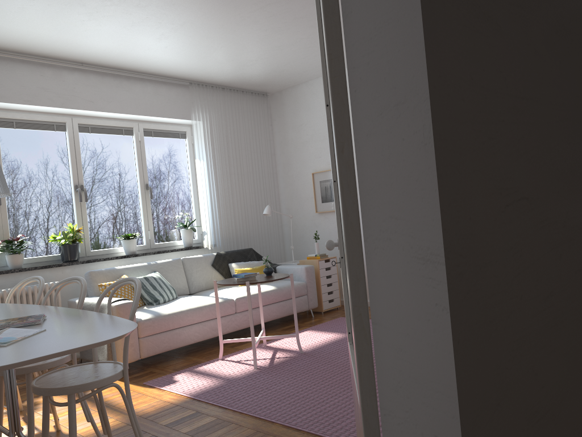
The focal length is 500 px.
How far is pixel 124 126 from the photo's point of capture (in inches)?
223

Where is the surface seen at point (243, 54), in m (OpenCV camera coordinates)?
(-0.50, -1.81, 5.27)

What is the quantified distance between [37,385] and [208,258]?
11.5 ft

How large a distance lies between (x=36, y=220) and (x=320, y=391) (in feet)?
11.1

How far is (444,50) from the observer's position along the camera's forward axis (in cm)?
55

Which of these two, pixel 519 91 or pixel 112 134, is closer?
pixel 519 91

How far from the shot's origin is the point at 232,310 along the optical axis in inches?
192

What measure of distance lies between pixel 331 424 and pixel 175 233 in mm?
3877

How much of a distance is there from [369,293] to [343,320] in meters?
4.93

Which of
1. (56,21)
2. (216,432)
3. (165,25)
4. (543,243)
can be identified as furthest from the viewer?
(165,25)

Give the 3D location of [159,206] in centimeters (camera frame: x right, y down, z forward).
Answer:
(-156, -25, 596)

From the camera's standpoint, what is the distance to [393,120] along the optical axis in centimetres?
55

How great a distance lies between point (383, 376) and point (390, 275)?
4.8 inches

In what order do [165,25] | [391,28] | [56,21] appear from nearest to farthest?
1. [391,28]
2. [56,21]
3. [165,25]

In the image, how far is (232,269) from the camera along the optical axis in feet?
18.9

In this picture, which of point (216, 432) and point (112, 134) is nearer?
point (216, 432)

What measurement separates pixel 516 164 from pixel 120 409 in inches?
128

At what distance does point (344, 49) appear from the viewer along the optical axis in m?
5.42

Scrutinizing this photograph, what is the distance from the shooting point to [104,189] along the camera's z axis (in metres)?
5.48

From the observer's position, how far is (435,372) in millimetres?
541

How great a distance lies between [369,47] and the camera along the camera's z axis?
567 millimetres

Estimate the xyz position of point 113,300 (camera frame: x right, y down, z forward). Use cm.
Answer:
(-146, 60, 414)

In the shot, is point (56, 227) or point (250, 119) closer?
point (56, 227)
